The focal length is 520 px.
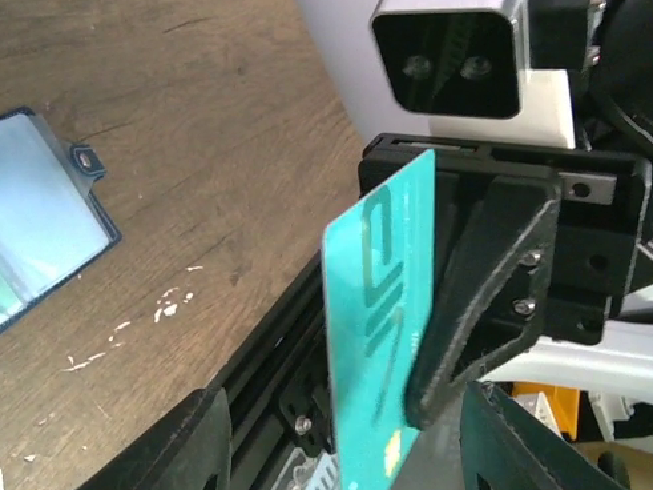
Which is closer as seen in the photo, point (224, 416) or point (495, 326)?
point (224, 416)

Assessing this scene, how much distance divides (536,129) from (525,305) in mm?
60

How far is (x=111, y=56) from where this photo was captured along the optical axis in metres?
0.39

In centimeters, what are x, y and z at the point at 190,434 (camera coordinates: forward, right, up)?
(7.4, -1.9, -2.6)

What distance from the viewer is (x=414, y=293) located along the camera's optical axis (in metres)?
0.13

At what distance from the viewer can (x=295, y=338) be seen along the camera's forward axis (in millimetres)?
490

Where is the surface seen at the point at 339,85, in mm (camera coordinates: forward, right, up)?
(713, 19, 220)

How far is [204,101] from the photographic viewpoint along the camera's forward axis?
0.46 meters

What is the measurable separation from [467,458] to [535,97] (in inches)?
4.69

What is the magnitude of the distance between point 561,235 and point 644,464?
349.9 centimetres

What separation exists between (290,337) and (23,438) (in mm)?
236

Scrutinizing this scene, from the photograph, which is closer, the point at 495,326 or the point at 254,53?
the point at 495,326

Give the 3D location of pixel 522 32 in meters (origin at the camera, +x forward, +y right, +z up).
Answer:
(0.136, 0.053, 0.057)

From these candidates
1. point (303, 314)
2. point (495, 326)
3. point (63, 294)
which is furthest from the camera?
point (303, 314)

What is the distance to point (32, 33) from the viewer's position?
346 millimetres

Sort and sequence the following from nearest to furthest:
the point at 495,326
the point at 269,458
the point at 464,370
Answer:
the point at 464,370 < the point at 495,326 < the point at 269,458

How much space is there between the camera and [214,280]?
1.403ft

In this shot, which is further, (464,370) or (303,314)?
(303,314)

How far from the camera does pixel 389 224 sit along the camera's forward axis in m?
0.11

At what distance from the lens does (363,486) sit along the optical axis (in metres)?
0.12

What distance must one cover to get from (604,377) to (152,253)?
35.8 centimetres

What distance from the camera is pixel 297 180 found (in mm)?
547

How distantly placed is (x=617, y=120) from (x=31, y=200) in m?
0.31
